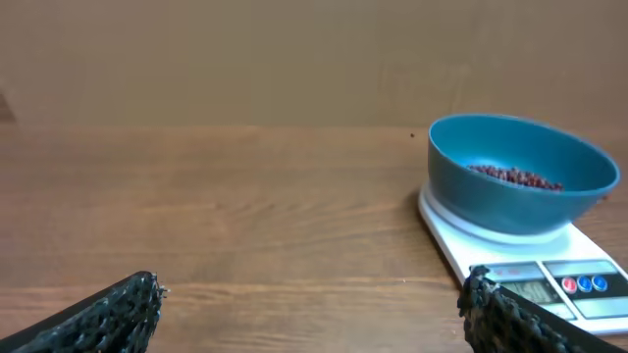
Relative to my fingertips, how far to the side is the scale at 535,265? No need to be exact.
Probably 205 mm right.
How much more must the gripper move forward for its fingers to be level with the scale at 535,265? No need to be exact.
Roughly 157 mm ahead of the tips.
How far does the hand need to go straight ahead to be even with the bowl at 519,196? No need to be exact.
Roughly 156 mm.
